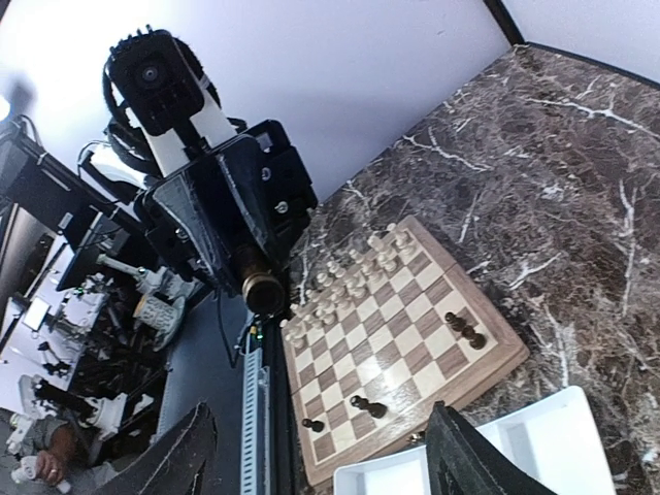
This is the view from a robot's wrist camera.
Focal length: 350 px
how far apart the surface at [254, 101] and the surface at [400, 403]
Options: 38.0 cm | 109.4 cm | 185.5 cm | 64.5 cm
64.5 cm
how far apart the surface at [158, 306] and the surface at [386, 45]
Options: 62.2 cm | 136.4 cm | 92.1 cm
92.1 cm
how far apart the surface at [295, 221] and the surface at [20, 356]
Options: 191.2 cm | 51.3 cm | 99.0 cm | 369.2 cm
369.2 cm
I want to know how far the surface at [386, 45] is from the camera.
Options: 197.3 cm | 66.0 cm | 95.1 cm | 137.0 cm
66.0 cm
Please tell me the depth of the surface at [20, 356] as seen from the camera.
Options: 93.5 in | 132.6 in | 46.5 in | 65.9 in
93.5 in
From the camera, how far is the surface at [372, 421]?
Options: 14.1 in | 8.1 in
14.1 in
